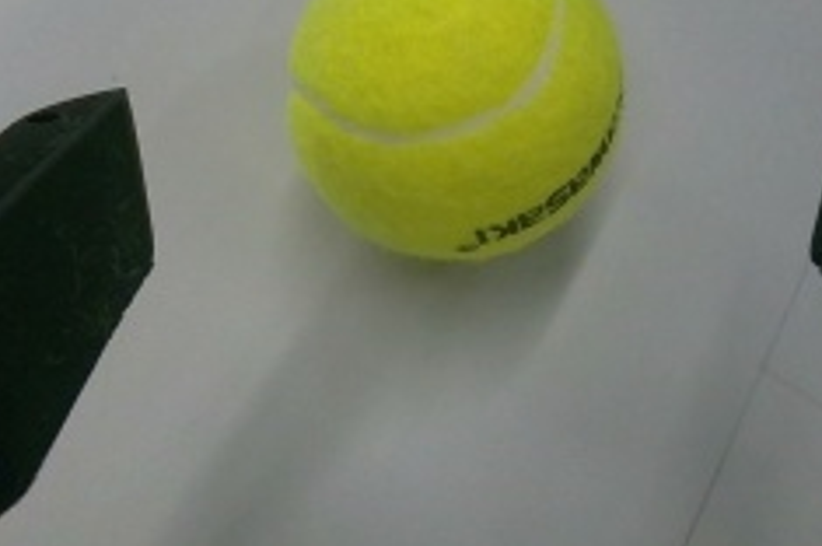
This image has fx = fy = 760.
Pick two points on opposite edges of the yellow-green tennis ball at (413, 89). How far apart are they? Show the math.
Actual size ≈ 5.8 cm
Endpoints: (295, 89), (620, 89)
Size in pixels = 620 − 295 = 325 px
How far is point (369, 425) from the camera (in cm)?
15.4
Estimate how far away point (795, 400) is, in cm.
16.8
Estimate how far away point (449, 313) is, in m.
0.167
